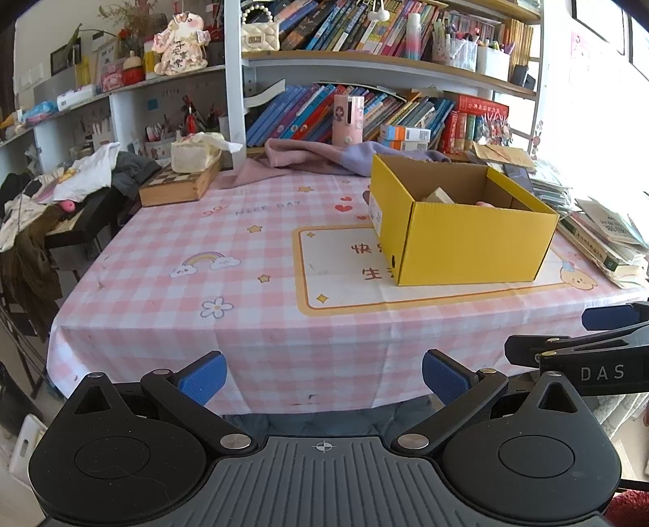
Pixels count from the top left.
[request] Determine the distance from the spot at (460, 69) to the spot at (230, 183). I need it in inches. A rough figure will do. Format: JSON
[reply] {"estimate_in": 28}
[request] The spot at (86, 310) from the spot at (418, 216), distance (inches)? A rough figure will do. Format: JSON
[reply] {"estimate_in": 18}
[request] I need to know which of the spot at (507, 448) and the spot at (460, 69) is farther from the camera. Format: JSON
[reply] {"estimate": "spot at (460, 69)"}
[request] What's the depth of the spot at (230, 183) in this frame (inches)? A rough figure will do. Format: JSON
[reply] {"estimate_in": 27}
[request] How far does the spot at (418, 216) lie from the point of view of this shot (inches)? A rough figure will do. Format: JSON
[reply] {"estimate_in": 13}
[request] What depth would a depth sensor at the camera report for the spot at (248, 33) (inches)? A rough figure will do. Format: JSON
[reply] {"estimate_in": 23}
